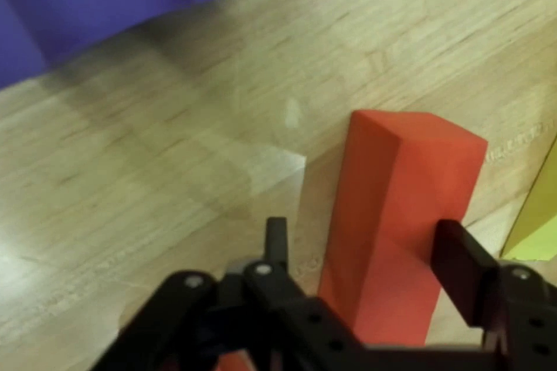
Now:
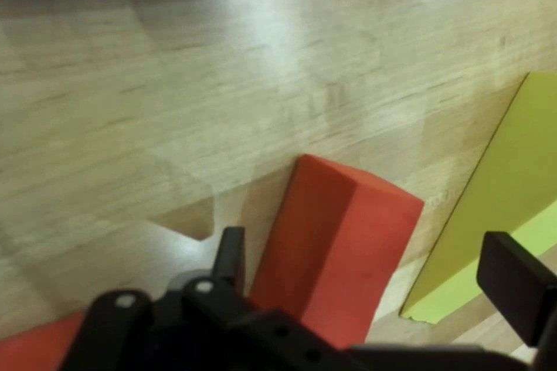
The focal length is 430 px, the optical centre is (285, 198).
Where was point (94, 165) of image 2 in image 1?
[163, 185]
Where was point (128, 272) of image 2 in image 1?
[215, 261]
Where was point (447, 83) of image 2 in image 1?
[521, 5]
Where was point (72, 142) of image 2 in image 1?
[141, 171]
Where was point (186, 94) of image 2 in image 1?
[224, 106]
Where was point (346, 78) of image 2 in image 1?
[386, 41]
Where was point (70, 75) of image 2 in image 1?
[123, 120]
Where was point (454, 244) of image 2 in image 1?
[556, 181]
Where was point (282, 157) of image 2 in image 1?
[332, 137]
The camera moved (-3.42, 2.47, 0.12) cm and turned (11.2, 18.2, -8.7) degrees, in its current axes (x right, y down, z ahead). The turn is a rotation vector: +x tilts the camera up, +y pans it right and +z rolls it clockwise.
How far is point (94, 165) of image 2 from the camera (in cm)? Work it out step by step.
Match in image 1: (163, 185)
Lens distortion: small
Corrected for the turn = (163, 185) rotated by (-11.2, -18.2, 8.7) degrees = (-10, 242)
Shift in x = -10 - 94 = -104 px
Pixels from centre = -10 - 285 = -295 px
Depth = (focal length * move right - pixels from centre * move ahead) / shift = (430 * (-3.42) - (-295) * 0.12) / (-104) = (-1470.6 - (-35.4)) / (-104) = -1435.2 / (-104) = 13.8 cm
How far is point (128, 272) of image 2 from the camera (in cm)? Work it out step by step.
Match in image 1: (215, 261)
Lens distortion: small
Corrected for the turn = (215, 261) rotated by (-11.2, -18.2, 8.7) degrees = (36, 339)
Shift in x = 36 - 128 = -92 px
Pixels from centre = 36 - 285 = -249 px
Depth = (focal length * move right - pixels from centre * move ahead) / shift = (430 * (-3.42) - (-249) * 0.12) / (-92) = (-1470.6 - (-29.88)) / (-92) = -1440.72 / (-92) = 15.7 cm
